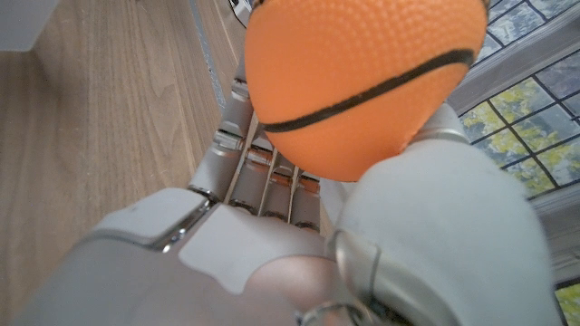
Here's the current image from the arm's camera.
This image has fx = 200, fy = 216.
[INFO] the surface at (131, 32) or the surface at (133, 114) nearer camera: the surface at (133, 114)
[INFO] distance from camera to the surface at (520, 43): 0.35 m
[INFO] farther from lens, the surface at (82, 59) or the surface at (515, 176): the surface at (515, 176)
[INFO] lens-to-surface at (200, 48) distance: 0.35 m
